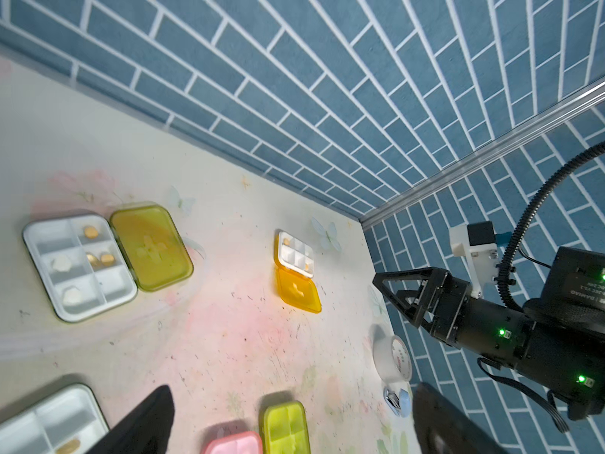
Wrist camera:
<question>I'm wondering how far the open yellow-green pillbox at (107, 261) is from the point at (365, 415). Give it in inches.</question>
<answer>about 19.4 inches</answer>
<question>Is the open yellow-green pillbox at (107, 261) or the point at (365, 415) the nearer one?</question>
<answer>the open yellow-green pillbox at (107, 261)</answer>
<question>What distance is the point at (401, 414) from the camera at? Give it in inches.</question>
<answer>about 21.6 inches</answer>
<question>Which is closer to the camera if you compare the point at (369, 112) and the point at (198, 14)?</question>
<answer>the point at (198, 14)</answer>
